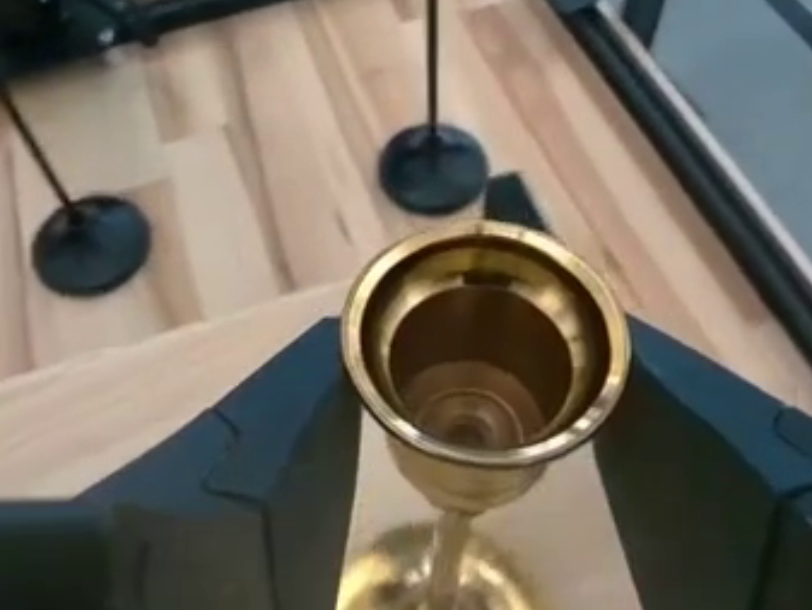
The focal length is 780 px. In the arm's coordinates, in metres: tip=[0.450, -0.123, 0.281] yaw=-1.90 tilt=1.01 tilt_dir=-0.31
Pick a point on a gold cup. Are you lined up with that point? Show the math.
Gold cup: pixel (485, 321)
Spot straight below the gripper: (484, 338)
Error right in the image ≈ 0.000 m
Error up in the image ≈ -0.001 m
Image right, in the arm's axes = (cos(yaw), sin(yaw)) = (cos(-1.90), sin(-1.90)) = (-0.323, -0.946)
Image up, in the arm's axes = (-sin(yaw), cos(yaw)) = (0.946, -0.323)
Move = error right × image right + error up × image up = 0.000 × (-0.323, -0.946) + (-0.001) × (0.946, -0.323) = (-0.001, 0.000) m
New position = tip + move = (0.450, -0.123) + (-0.001, 0.000) = (0.449, -0.123) m
Distance to move = √((-0.001)² + 0.000²) = 0.001 m
Lined up (within 0.02 m)? 0.001 < 0.02, so yes
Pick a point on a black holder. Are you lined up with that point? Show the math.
Black holder: pixel (430, 155)
Spot straight below the gripper: (484, 338)
Error right in the image ≈ -0.006 m
Error up in the image ≈ 0.274 m
Image right, in the arm's axes = (cos(yaw), sin(yaw)) = (cos(-1.90), sin(-1.90)) = (-0.323, -0.946)
Image up, in the arm's axes = (-sin(yaw), cos(yaw)) = (0.946, -0.323)
Move = error right × image right + error up × image up = -0.006 × (-0.323, -0.946) + 0.274 × (0.946, -0.323) = (0.261, -0.083) m
New position = tip + move = (0.450, -0.123) + (0.261, -0.083) = (0.711, -0.206) m
Distance to move = √(0.261² + (-0.083)²) = 0.274 m
Lined up (within 0.02 m)? 0.274 ≥ 0.02, so no
